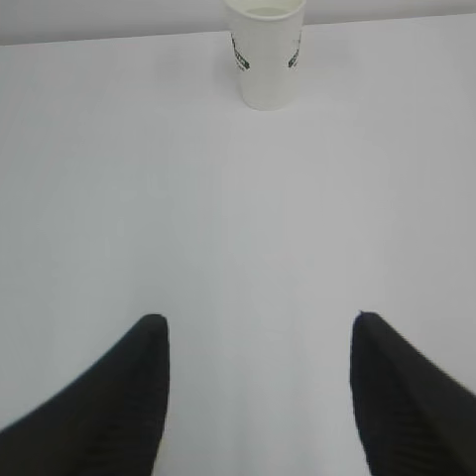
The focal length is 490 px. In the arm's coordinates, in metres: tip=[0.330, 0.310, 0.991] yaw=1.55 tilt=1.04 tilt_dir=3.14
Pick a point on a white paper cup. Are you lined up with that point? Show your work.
White paper cup: pixel (265, 27)
Spot straight below the gripper: below the picture
Error right in the picture ≈ 0.005 m
Error up in the picture ≈ 0.359 m
Picture right, in the arm's axes = (cos(yaw), sin(yaw)) = (cos(1.55), sin(1.55)) = (0.021, 1.000)
Picture up, in the arm's axes = (-sin(yaw), cos(yaw)) = (-1.000, 0.021)
Move = error right * picture right + error up * picture up = 0.005 * (0.021, 1.000) + 0.359 * (-1.000, 0.021) = (-0.359, 0.013) m
Target = tip + move = (0.330, 0.310) + (-0.359, 0.013) = (-0.029, 0.323) m
Length of the move = sqrt((-0.359)^2 + 0.013^2) = 0.359 m
Lined up (within 0.02 m)? 0.359 >= 0.02, so no
